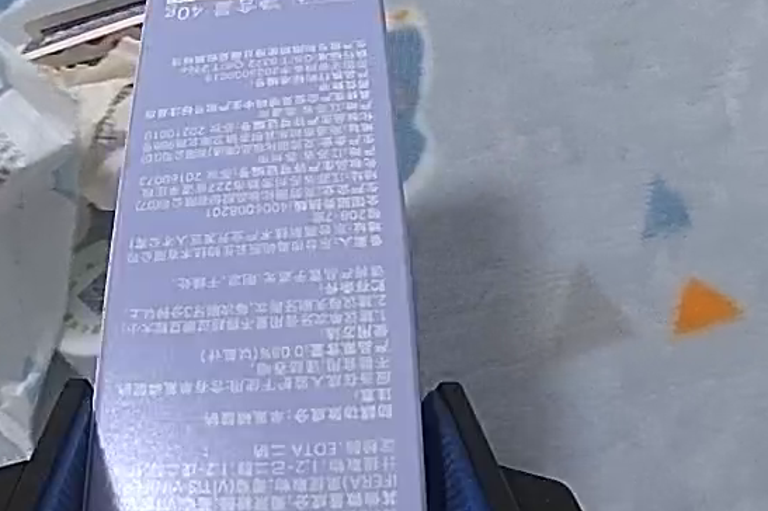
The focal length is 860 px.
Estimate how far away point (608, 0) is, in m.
0.244
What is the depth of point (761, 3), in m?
0.222
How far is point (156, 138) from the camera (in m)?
0.137
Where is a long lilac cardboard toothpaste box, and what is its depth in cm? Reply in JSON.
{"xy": [264, 357], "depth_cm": 11.2}
